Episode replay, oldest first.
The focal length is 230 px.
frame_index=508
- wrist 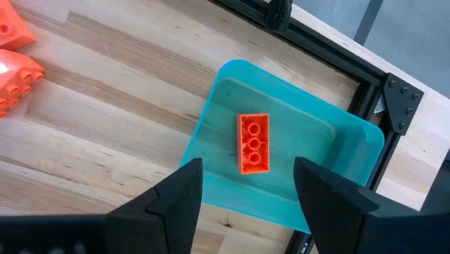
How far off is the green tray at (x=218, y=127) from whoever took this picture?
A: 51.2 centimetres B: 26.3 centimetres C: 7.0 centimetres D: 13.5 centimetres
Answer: B
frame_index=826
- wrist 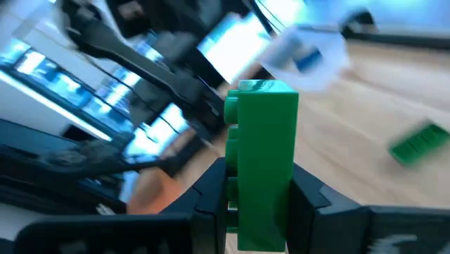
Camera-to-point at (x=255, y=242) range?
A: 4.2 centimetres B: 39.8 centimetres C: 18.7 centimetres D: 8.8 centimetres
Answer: D
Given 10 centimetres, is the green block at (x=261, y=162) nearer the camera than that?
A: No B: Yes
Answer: B
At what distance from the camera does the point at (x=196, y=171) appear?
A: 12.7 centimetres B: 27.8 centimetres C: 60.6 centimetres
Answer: C
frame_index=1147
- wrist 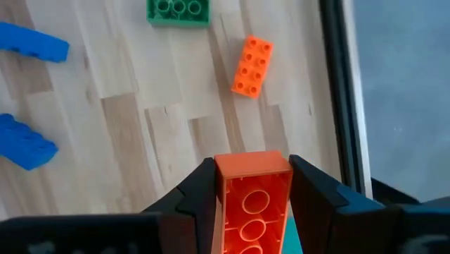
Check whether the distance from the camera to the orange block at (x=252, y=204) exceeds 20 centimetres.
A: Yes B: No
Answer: B
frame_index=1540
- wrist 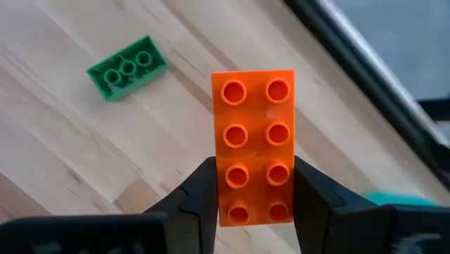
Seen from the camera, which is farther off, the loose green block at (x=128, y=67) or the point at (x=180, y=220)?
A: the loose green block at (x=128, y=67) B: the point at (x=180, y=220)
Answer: A
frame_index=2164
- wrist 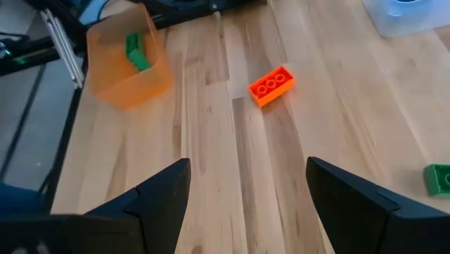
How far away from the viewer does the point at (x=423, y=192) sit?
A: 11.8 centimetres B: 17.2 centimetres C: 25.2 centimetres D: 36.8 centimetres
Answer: C
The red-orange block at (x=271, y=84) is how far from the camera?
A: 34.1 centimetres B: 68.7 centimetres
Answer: A
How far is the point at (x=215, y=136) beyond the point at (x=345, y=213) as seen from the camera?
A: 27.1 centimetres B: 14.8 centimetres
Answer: A
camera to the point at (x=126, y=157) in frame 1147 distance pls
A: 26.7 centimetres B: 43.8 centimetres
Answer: A
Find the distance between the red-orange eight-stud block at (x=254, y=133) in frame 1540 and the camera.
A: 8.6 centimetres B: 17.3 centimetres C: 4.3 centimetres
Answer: A
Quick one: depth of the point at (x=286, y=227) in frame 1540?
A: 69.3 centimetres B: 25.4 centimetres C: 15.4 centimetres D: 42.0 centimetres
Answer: B
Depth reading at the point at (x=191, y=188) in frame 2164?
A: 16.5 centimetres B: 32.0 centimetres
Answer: B
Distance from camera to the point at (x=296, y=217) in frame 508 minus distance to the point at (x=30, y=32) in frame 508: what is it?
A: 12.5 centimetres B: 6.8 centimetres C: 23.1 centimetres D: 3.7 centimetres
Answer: B
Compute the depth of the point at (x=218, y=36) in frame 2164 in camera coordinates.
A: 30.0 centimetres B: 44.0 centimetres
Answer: B
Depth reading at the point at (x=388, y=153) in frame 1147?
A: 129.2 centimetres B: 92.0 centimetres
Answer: A
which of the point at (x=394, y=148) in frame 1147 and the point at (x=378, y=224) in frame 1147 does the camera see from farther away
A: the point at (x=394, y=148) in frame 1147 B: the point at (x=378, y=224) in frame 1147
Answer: A
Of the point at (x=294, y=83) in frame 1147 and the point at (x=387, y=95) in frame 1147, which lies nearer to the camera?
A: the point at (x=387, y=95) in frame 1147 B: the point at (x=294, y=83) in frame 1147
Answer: B
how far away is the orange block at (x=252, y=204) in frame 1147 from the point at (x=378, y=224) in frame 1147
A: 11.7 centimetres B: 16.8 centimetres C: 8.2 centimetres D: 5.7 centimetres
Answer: D
